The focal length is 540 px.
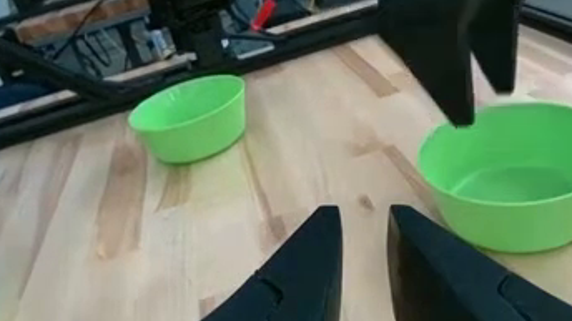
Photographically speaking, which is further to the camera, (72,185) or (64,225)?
(72,185)

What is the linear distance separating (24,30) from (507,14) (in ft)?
5.032

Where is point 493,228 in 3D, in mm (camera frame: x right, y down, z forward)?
(117, 38, 300)

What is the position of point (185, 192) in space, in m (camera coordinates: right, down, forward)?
(-0.087, 0.027, 0.485)

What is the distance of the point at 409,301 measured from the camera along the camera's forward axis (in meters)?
0.090

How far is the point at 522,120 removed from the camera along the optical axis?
36.5cm

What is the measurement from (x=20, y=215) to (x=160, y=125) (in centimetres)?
15.6

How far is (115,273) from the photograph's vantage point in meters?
0.404

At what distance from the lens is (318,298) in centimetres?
6.9

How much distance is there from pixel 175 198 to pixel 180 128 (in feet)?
0.213

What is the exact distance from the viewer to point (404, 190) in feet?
1.295

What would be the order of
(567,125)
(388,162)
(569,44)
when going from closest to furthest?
(567,125) < (388,162) < (569,44)

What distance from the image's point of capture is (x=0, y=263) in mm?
460

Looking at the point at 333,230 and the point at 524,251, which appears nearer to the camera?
the point at 333,230

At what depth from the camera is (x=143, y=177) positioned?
52.9cm

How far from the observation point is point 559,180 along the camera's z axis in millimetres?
352

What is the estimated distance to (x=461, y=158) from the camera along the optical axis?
375 millimetres

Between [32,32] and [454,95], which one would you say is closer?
[454,95]

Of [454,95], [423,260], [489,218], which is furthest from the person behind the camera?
[489,218]

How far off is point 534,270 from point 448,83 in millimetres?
118

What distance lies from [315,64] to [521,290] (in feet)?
2.063

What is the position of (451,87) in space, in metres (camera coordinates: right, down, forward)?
(0.084, -0.037, 0.269)

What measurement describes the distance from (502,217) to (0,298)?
35.9cm
